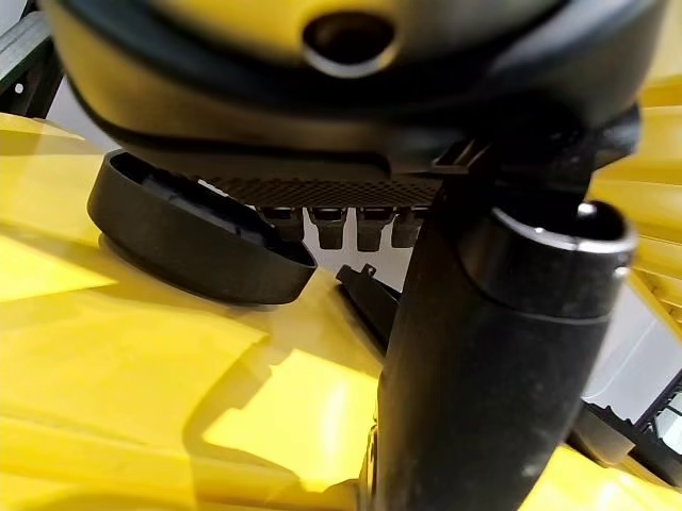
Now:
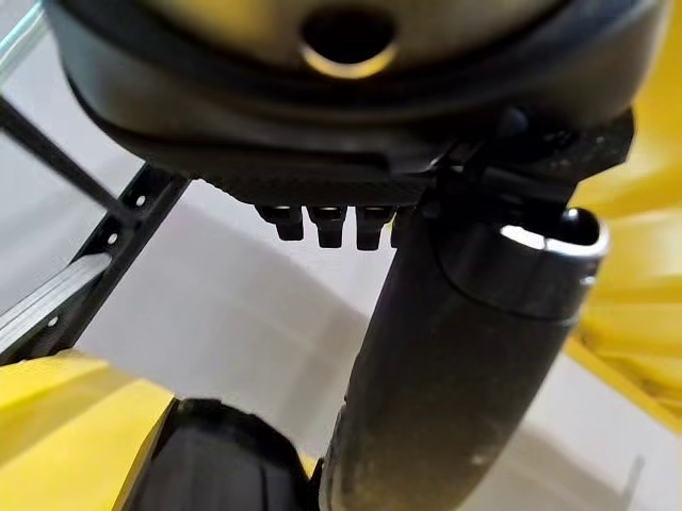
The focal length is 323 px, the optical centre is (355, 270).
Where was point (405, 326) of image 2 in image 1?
on the gripper
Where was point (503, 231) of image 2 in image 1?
moved
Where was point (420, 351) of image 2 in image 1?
on the gripper
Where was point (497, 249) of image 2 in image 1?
on the gripper
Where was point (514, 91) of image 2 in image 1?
on the gripper
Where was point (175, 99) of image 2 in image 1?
on the gripper
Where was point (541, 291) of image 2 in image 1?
on the gripper
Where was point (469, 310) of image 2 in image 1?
on the gripper
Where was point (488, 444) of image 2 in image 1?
on the gripper
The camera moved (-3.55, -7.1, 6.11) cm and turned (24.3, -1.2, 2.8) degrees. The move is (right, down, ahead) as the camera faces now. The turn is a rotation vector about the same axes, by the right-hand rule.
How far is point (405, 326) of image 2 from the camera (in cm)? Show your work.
Same point in image 1: it moves with the camera, so can't triangulate
Depth ≈ 7.5 cm
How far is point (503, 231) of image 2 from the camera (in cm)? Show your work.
Same point in image 1: it moved, so can't triangulate
Depth ≈ 6.1 cm
